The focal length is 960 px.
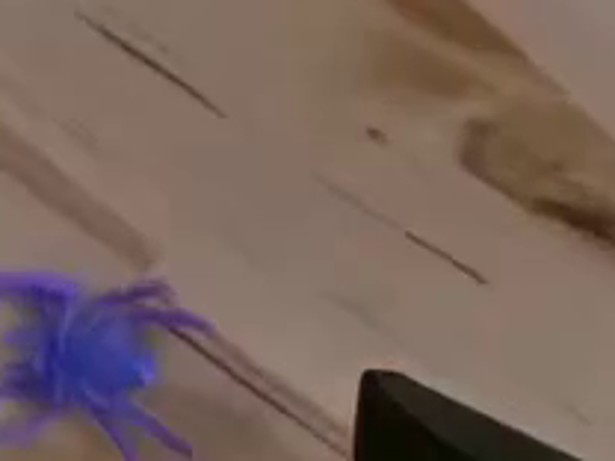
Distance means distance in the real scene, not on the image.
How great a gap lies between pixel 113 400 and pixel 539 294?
0.178ft

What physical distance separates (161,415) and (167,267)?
0.022m

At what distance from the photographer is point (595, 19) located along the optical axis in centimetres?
10.9

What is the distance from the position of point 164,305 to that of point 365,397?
0.028m

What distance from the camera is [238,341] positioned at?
12.3 cm

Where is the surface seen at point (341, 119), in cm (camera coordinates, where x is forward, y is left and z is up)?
(11.1, -0.3, 1.2)

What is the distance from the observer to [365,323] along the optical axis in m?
0.122

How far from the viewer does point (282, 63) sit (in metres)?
0.109

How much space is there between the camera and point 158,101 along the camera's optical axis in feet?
0.359

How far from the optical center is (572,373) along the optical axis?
0.126 m

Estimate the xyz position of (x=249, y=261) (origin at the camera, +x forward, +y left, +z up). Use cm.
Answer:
(11.8, 0.7, -0.4)

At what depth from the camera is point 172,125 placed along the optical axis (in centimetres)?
11.1

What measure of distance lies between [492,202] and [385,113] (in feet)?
0.054

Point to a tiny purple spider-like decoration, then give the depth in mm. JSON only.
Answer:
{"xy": [81, 359], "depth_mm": 122}

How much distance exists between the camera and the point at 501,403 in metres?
0.128

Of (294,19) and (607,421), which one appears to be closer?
(294,19)
